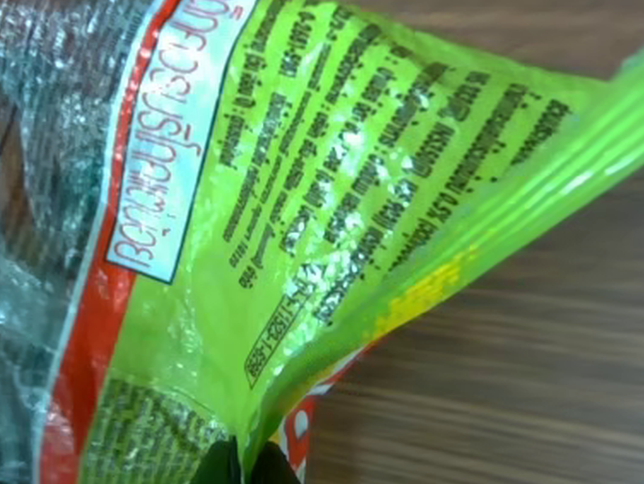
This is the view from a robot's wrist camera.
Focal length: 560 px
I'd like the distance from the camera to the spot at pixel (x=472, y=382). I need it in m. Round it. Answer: 0.12
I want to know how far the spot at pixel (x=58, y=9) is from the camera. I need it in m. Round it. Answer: 0.09
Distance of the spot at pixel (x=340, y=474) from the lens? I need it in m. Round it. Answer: 0.13
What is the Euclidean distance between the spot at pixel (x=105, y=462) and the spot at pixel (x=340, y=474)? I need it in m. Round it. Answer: 0.05
